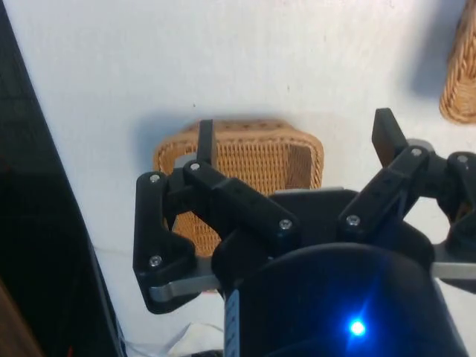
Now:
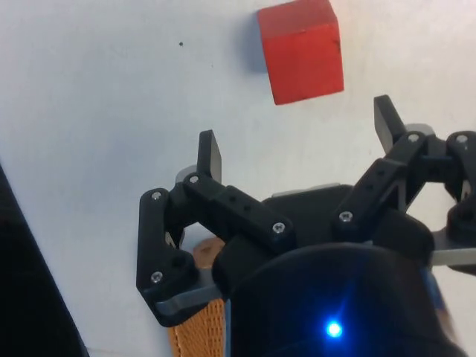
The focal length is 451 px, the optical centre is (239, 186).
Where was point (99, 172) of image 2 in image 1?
[100, 56]
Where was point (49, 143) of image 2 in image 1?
[59, 27]
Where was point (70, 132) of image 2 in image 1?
[76, 15]
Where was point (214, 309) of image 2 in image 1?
hidden
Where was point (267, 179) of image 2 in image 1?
[241, 65]
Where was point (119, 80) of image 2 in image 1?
out of view
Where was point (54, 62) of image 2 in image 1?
out of view
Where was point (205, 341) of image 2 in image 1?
[193, 229]
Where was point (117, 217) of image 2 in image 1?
[116, 101]
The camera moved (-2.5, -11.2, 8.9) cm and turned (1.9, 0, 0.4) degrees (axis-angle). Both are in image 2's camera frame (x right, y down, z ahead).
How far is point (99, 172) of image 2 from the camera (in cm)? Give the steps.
Match in image 1: (100, 56)
Lens distortion: small
Corrected for the turn = (100, 56) rotated by (-1.9, 0, -0.4) degrees = (100, 73)
Disparity in y = 73 - 172 = -99 px
Pixels from centre = 73 - 186 = -113 px
Depth = (focal length × move down - pixels from centre × move ahead) / disparity = (451 × (-11.2) - (-113) × 8.9) / (-99) = (-5051.2 - (-1005.7)) / (-99) = -4045.5 / (-99) = 40.9 cm
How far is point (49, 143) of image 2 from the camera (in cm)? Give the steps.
Match in image 1: (59, 27)
Lens distortion: small
Corrected for the turn = (59, 27) rotated by (-1.9, 0, -0.4) degrees = (60, 45)
Disparity in y = 45 - 143 = -98 px
Pixels from centre = 45 - 186 = -141 px
Depth = (focal length × move down - pixels from centre × move ahead) / disparity = (451 × (-11.2) - (-141) × 8.9) / (-98) = (-5051.2 - (-1254.9)) / (-98) = -3796.3 / (-98) = 38.7 cm
